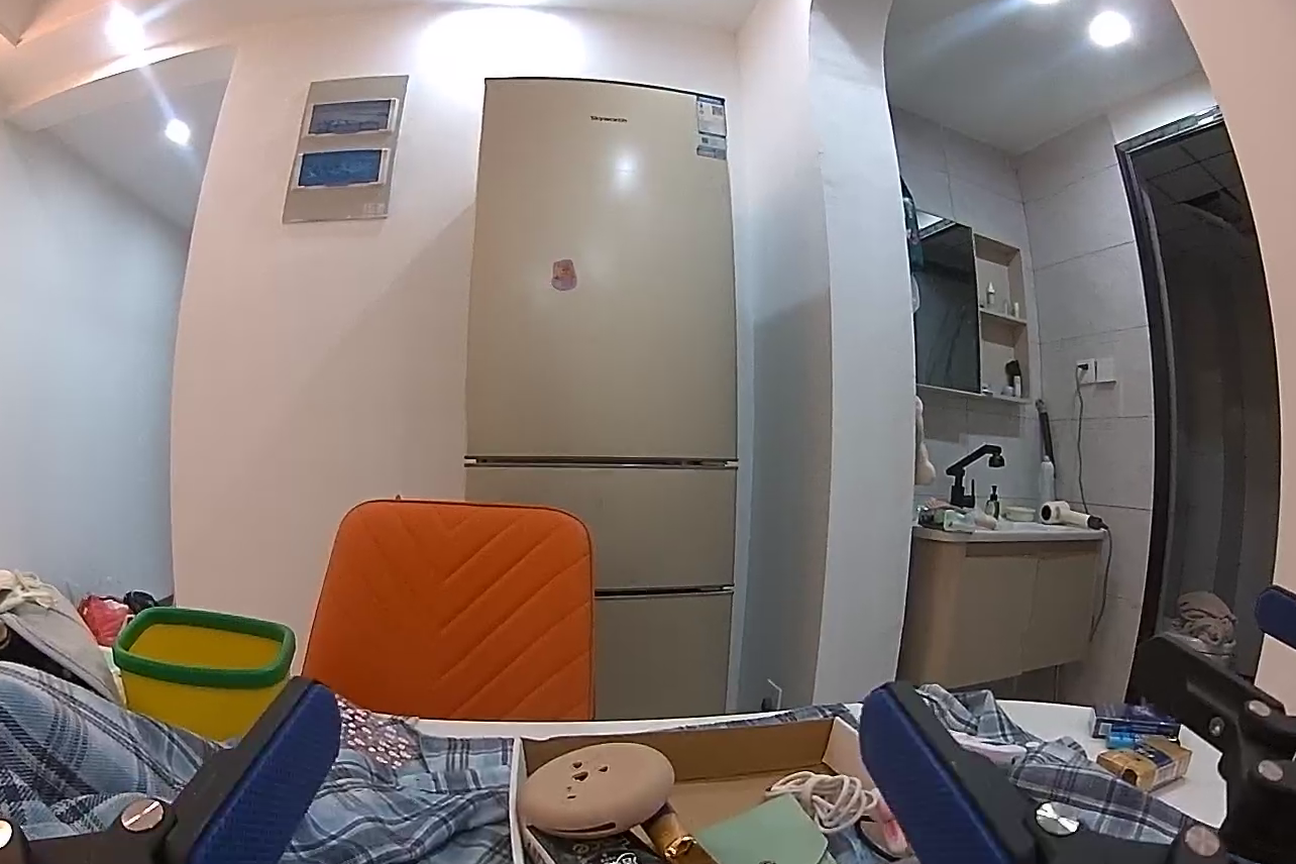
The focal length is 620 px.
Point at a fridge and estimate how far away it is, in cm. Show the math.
Pixel: (600, 396)
Edges: (465, 398), (736, 398)
Size in pixels = 736 - 465 = 271 px
Physical size ≈ 51.2 cm
Depth = focal length * physical size / size in pixels = 620 * 51.2 / 271 = 117.1 cm
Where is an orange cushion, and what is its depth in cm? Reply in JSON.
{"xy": [448, 611], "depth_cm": 71.0}
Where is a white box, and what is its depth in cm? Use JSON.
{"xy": [729, 747], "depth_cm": 41.4}
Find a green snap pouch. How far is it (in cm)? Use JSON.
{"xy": [768, 847], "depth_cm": 29.1}
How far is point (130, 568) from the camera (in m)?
2.615
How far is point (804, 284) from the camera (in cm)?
137.8
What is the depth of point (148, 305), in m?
2.662
